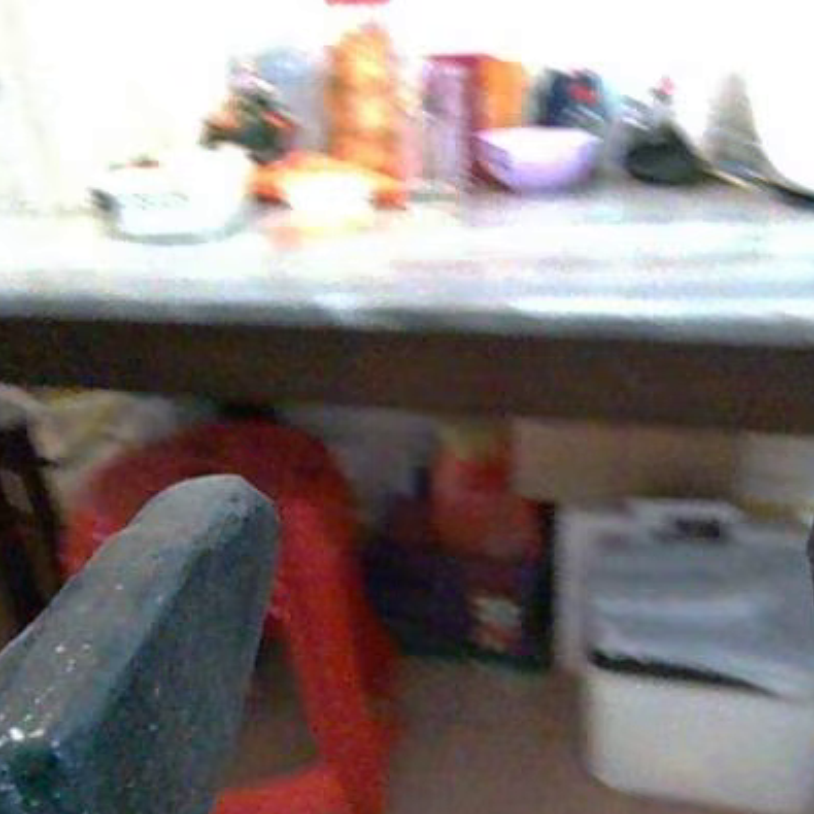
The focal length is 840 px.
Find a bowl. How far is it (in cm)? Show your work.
Location: (530, 159)
Edges: (479, 158), (596, 158)
Span in pixels = 596 - 479 = 117 px
Real span: about 13.7 cm
Depth = focal length * real span / span in pixels = 840 * 13.7 / 117 = 98.4 cm
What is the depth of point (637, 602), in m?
0.961
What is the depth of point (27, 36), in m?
1.160
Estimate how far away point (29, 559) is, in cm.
89.6
